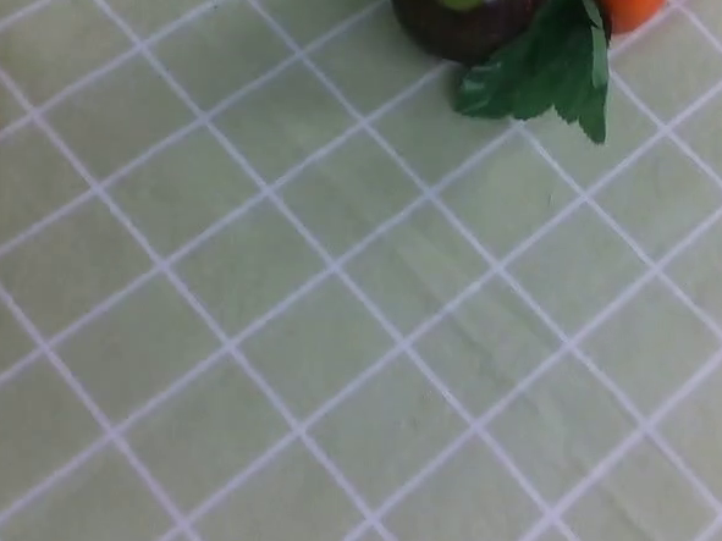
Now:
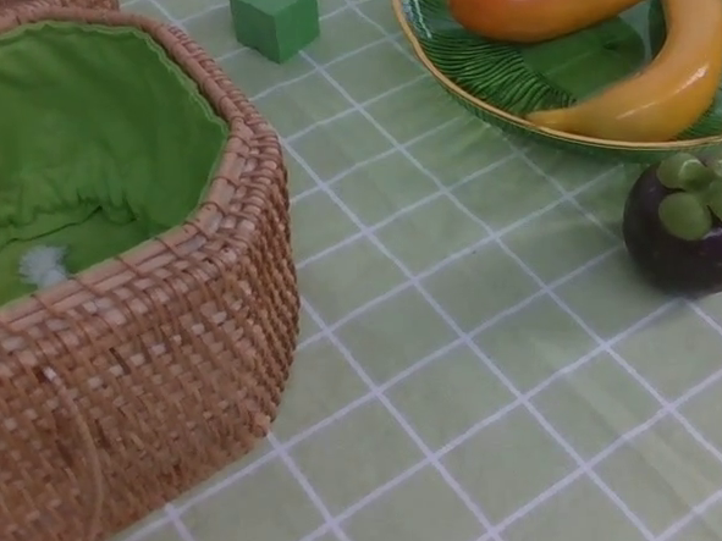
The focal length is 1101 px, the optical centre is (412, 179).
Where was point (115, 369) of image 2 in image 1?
out of view
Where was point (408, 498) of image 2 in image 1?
[135, 314]
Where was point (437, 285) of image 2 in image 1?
[170, 51]
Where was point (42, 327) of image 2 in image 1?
out of view
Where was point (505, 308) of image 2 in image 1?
[251, 77]
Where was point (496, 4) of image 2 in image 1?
out of view
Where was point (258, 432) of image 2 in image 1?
out of view
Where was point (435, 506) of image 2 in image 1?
[165, 321]
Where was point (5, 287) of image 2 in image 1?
out of view
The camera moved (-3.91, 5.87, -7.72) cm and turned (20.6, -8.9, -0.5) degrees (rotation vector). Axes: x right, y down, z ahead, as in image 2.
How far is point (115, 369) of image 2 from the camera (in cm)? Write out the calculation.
Same point in image 1: out of view, so can't triangulate
Depth by eye: about 36.7 cm
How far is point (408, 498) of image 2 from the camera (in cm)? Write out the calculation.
Same point in image 1: (135, 314)
Lens distortion: small
With the camera's turn undone = (135, 314) rotated by (-20.6, 8.9, 0.5) degrees = (289, 742)
Parallax in y = 742 - 498 = 244 px
Pixels from centre = 742 - 179 = 563 px
Depth = (focal length * move down - pixels from centre * move ahead) / parallax = (1101 * 5.87 - 563 * (-7.72)) / 244 = (6462.87 - (-4346.36)) / 244 = 10809.23 / 244 = 44.3 cm
